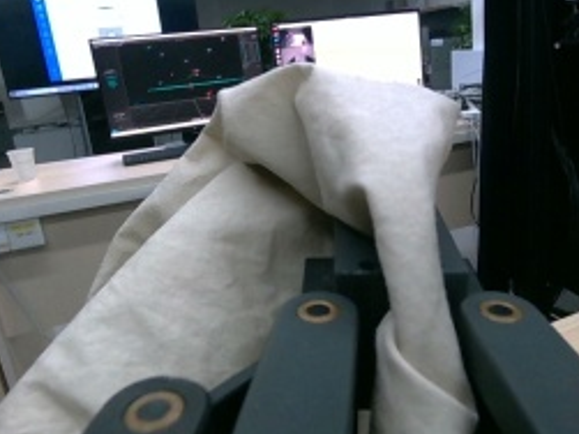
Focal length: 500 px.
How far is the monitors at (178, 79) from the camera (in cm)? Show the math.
Actual span ≈ 35.3 cm
Edge pixels: (174, 33), (184, 127)
Span in pixels = √((184 − 174)² + (127 − 33)²) = 95 px
Depth = focal length × actual span / span in pixels = 500 × 35.3 / 95 = 185.8 cm
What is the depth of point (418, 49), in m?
2.08
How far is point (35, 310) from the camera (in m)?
1.50
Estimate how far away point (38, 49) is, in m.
4.31
